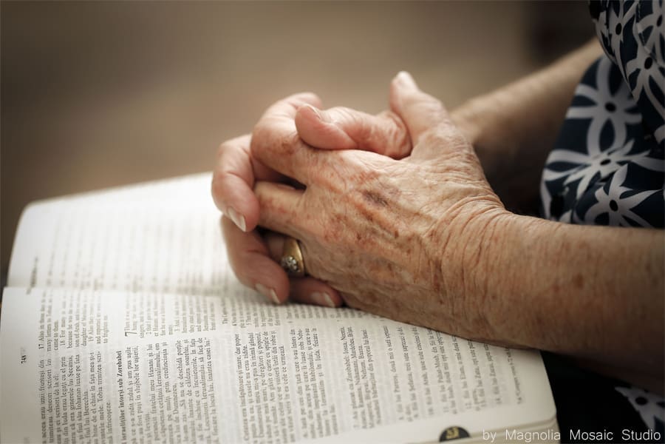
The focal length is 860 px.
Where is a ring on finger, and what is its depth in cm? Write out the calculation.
Position in the image: (292, 258)
Edge pixels: (287, 236), (296, 277)
Apparent span = √((296 − 287)² + (277 − 236)²) = 42 px
True span ≈ 1.9 cm
Depth = focal length × true span / apparent span = 860 × 1.9 / 42 = 38.9 cm
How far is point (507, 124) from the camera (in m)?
0.445
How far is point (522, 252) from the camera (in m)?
0.327
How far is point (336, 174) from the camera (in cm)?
37.2
